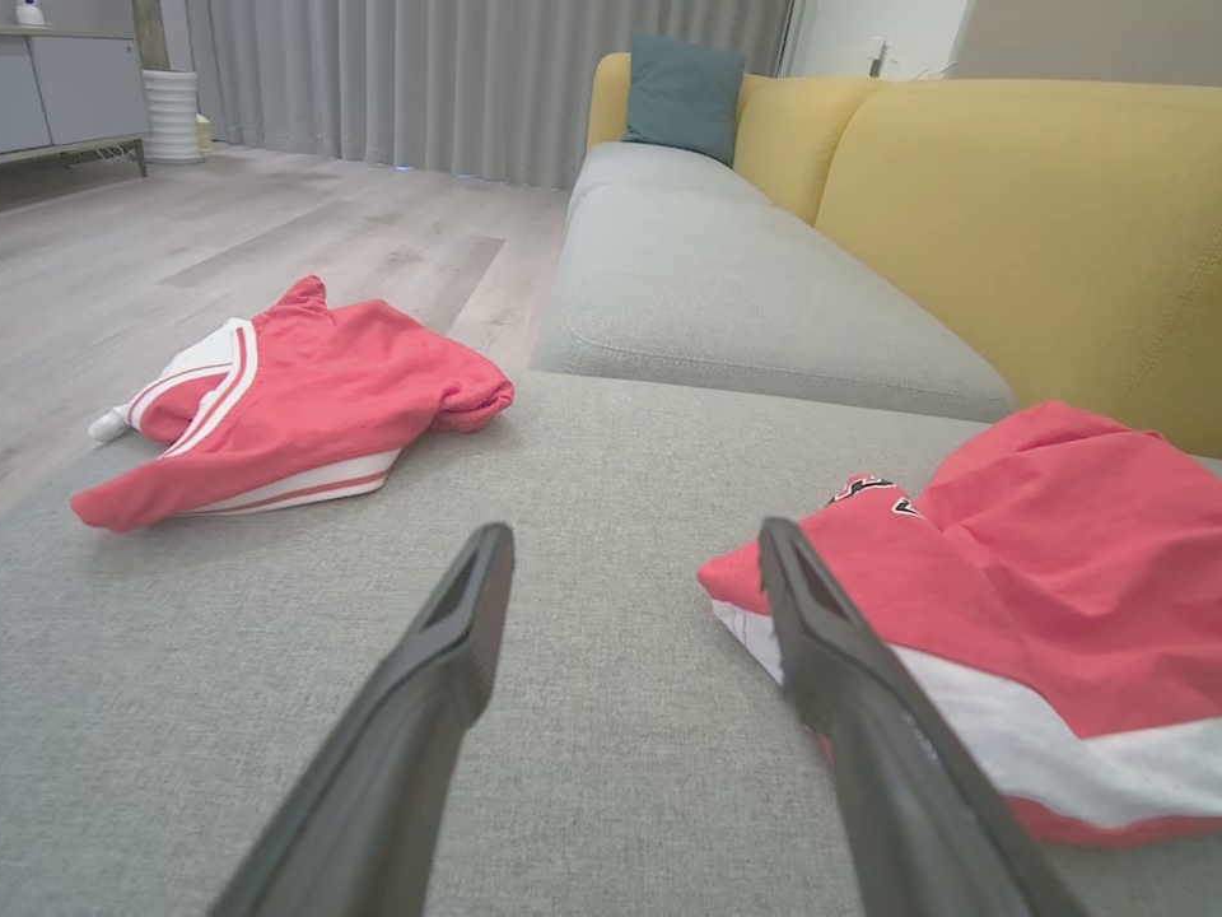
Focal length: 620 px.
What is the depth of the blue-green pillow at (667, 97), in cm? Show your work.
True size ≈ 43.3 cm
Endpoints: (630, 92), (736, 106)
Size in the image = √((736 - 630)² + (106 - 92)²) = 107 px
Distance from the camera = focal length × true size / size in the image = 620 × 43.3 / 107 = 250.9 cm
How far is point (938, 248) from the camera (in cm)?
99.3
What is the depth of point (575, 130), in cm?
338.7
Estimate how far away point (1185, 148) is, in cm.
59.3
